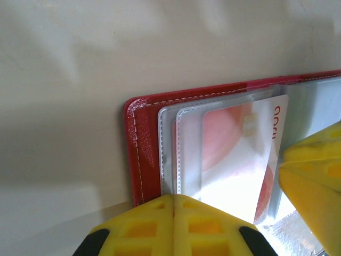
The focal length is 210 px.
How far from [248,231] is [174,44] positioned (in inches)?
2.64

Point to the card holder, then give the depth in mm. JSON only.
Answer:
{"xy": [139, 154], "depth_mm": 79}

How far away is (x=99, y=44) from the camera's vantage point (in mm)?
66

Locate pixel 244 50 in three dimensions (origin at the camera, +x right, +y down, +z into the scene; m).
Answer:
(0.033, -0.035, 0.094)

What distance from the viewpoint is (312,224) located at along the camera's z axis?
0.293 feet

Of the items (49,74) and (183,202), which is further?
(183,202)

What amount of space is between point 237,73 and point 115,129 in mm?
60

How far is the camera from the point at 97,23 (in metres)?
0.064

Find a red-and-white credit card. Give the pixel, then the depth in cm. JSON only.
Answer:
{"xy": [234, 154], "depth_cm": 10.1}

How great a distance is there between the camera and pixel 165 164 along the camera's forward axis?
3.35 inches

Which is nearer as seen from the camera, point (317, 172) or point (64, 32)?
point (64, 32)

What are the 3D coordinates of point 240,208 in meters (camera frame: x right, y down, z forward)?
(0.040, 0.047, 0.120)

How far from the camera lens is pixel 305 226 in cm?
20.5

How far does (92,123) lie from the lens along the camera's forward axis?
0.073 meters

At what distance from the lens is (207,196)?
0.101m

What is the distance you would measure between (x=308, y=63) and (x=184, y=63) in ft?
0.276

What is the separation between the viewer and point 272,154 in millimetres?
118

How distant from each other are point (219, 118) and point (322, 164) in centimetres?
5.0
